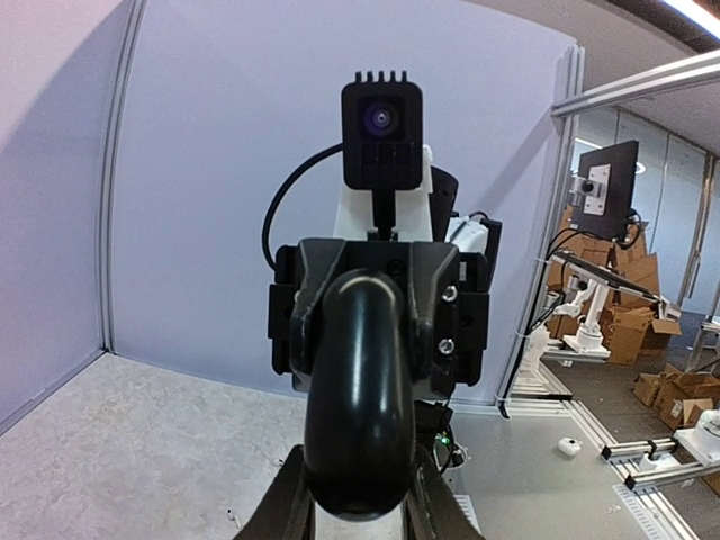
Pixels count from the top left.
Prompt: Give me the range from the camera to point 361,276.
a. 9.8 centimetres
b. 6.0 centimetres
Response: a

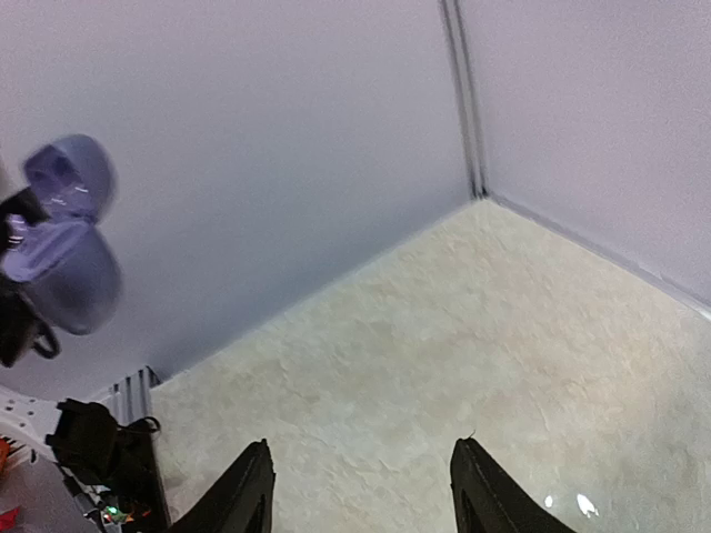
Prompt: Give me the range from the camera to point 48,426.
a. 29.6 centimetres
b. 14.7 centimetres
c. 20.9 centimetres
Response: a

